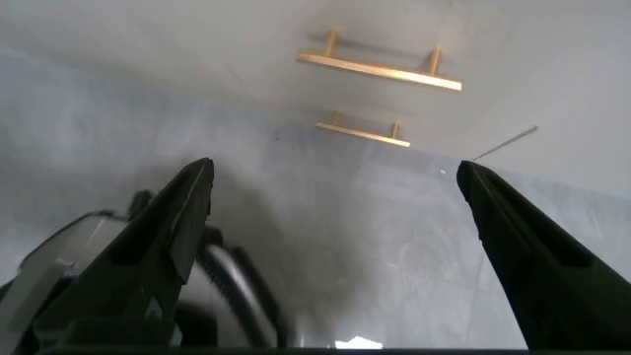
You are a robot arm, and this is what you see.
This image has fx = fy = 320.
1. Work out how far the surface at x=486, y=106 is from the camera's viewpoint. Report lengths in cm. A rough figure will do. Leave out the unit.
39
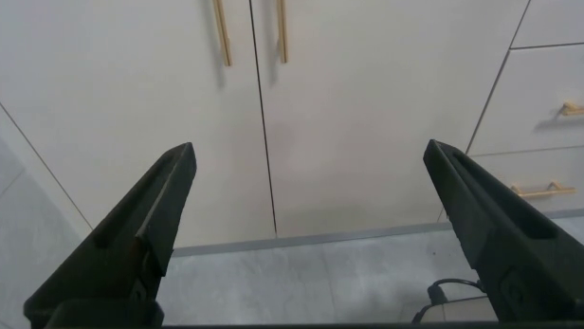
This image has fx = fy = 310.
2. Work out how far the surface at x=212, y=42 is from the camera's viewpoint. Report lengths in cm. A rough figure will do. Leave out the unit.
44
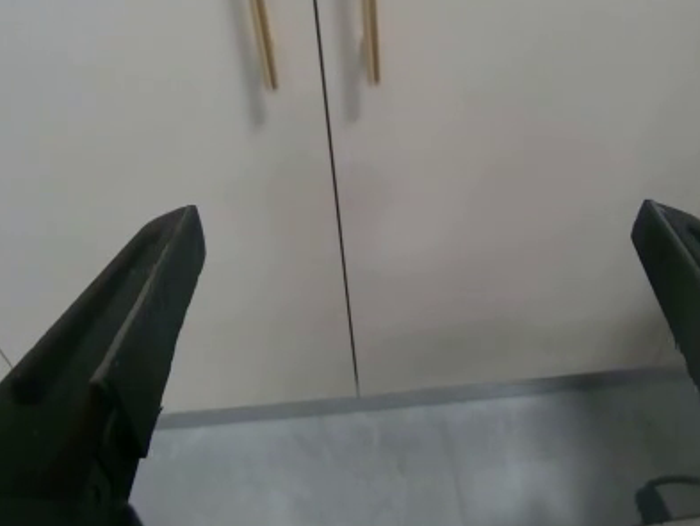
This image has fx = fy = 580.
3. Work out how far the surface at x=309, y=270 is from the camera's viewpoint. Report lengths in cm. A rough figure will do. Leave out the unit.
62
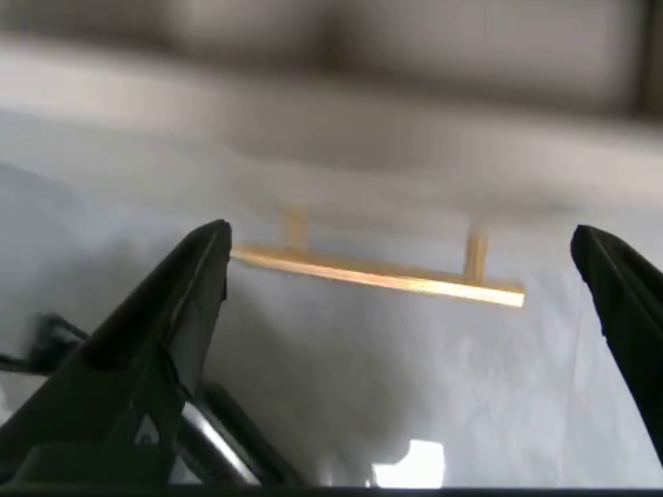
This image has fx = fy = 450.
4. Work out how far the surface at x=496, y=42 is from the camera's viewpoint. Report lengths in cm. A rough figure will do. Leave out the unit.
30
